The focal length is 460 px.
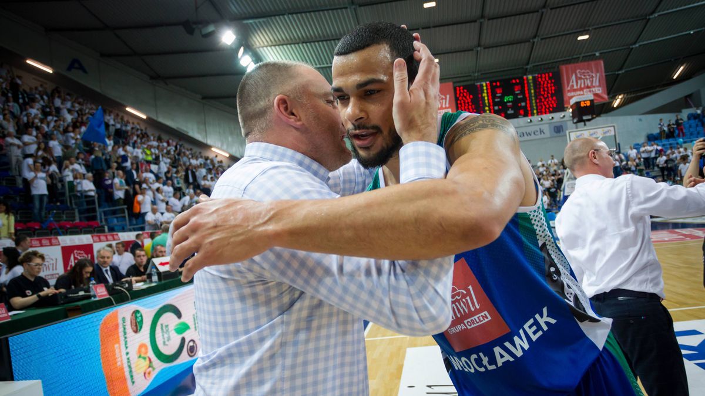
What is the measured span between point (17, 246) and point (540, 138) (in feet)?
73.7

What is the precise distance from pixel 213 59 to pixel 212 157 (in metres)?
6.20

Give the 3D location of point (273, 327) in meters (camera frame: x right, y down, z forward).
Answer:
(-0.20, 0.32, 1.13)

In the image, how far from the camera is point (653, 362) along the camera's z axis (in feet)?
8.69

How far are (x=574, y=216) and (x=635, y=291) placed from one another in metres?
0.59

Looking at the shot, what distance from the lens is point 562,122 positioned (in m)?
23.5

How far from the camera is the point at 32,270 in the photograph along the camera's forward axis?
19.6ft

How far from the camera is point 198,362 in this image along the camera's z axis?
1.25m

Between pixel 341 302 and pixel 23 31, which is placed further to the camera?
pixel 23 31

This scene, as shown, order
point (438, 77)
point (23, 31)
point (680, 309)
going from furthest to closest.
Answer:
1. point (23, 31)
2. point (680, 309)
3. point (438, 77)

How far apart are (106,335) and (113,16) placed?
484 inches

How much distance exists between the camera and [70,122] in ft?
42.8

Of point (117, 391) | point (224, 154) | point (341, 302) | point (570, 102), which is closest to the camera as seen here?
point (341, 302)

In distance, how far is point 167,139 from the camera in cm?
1939

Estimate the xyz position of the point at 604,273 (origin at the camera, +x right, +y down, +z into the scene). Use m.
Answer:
(1.62, 0.48, 2.93)

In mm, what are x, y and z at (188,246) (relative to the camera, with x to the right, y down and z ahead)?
(-388, 114, 1084)

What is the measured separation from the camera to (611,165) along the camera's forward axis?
3.23 metres

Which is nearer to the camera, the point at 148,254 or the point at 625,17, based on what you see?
the point at 148,254

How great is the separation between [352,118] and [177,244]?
0.72m

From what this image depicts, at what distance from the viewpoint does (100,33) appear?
14.8m

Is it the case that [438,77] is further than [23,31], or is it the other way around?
[23,31]

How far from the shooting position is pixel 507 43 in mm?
18312

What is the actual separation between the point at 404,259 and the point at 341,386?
0.46 metres
